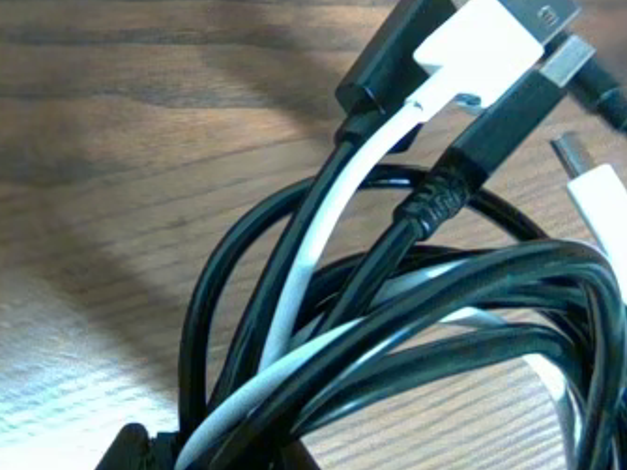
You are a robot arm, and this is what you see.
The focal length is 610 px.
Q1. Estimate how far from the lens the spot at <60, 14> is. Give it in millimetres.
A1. Approx. 147 millimetres

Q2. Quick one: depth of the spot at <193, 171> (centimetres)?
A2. Approx. 16.4 centimetres

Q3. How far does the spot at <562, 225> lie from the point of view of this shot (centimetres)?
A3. Approx. 23.5 centimetres

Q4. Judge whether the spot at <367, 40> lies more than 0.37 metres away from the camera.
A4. No

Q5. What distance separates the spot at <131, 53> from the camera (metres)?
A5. Approx. 0.156 metres

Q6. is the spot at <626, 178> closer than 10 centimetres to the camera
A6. No

